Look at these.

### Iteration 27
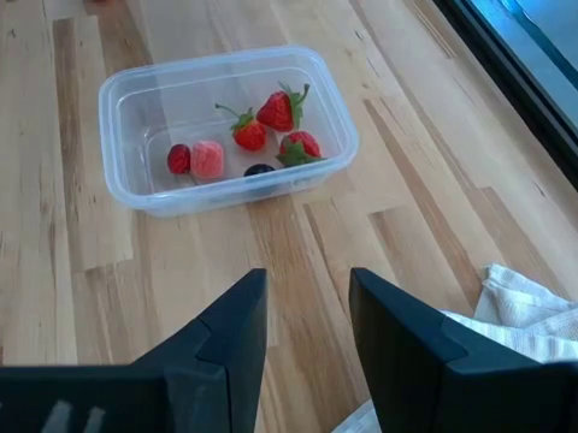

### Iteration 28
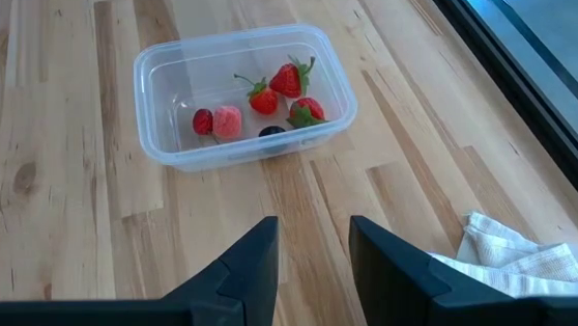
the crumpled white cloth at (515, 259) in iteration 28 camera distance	26.0 cm
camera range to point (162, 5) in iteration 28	39.5 cm
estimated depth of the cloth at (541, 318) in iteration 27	26.7 cm
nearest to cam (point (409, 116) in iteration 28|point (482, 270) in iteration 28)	point (482, 270) in iteration 28
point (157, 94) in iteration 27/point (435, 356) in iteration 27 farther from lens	point (157, 94) in iteration 27
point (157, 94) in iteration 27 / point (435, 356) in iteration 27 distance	30.5 cm
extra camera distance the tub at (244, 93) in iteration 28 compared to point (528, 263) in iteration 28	8.8 cm
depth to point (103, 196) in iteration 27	29.4 cm
